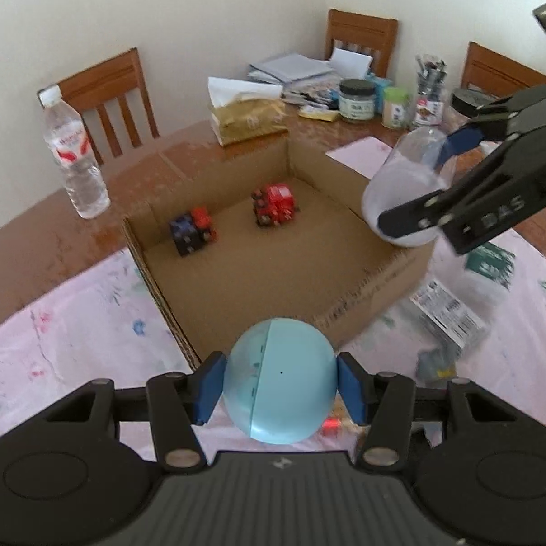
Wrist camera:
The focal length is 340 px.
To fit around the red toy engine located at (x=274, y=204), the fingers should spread 5 cm.
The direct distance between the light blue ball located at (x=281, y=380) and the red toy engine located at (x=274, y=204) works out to 29 cm.
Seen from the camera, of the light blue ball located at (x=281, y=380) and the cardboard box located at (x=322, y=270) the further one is the cardboard box.
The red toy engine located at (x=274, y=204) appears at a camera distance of 39 cm.
